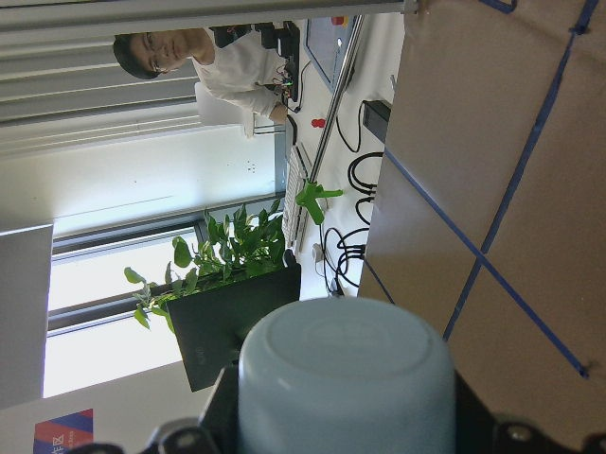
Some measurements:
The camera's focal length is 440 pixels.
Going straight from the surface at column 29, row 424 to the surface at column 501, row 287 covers 108.1 inches.
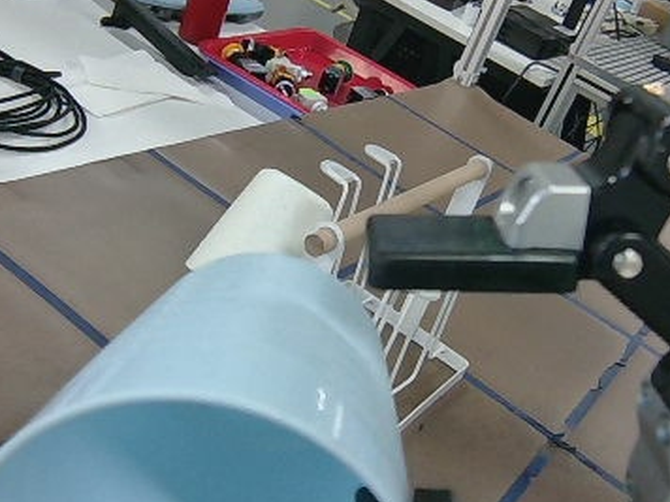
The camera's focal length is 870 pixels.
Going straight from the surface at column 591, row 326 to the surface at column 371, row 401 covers 30.7 inches.
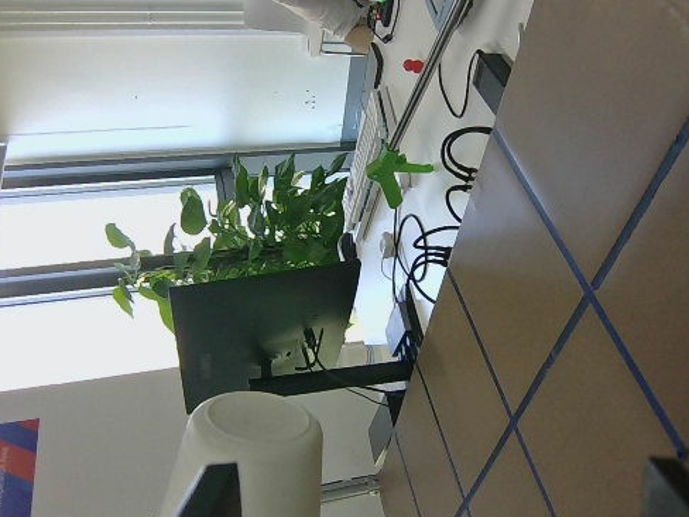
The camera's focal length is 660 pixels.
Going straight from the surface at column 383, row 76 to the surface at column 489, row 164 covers 25.8 inches.
